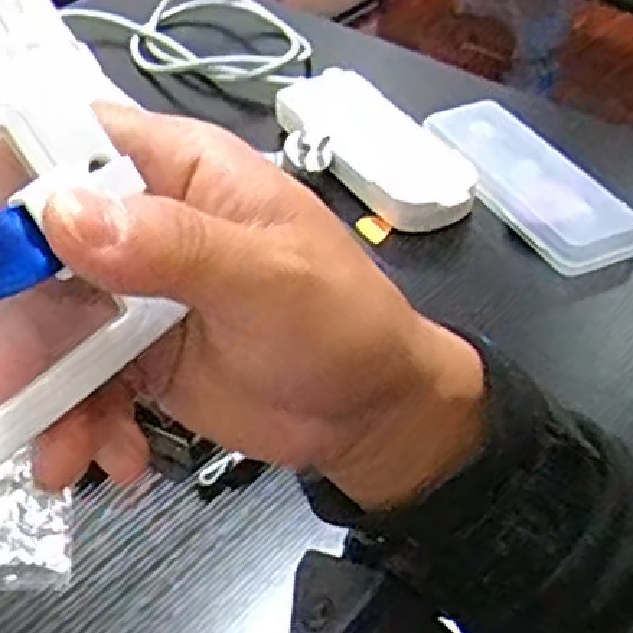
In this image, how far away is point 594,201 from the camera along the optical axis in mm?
653

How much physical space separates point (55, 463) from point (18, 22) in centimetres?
51.0

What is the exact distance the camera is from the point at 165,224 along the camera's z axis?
0.20 metres

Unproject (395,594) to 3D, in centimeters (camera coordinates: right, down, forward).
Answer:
(2.5, 8.8, 29.2)

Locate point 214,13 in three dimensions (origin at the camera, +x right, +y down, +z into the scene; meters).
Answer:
(-0.095, -0.280, 0.880)

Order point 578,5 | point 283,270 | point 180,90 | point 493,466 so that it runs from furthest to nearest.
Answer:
point 578,5, point 180,90, point 493,466, point 283,270

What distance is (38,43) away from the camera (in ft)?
2.18

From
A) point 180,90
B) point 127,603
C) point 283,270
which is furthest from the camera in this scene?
point 180,90

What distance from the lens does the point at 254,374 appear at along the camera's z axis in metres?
0.23

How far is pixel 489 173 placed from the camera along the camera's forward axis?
67.7 centimetres

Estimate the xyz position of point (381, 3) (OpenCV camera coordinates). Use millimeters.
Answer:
(184, -886, 2688)

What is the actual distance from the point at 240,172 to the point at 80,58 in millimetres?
533

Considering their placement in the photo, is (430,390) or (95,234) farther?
(430,390)

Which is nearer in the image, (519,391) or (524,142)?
(519,391)

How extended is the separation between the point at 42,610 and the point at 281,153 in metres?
0.38

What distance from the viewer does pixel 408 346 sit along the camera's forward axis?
24.6cm

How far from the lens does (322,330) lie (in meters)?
0.22

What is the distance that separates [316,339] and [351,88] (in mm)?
565

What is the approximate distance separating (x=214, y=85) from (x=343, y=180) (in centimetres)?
18.8

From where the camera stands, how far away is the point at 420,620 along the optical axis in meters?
0.30

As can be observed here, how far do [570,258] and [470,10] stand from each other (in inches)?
69.92

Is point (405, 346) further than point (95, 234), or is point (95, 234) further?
point (405, 346)

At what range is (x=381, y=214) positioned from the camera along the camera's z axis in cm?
66.6
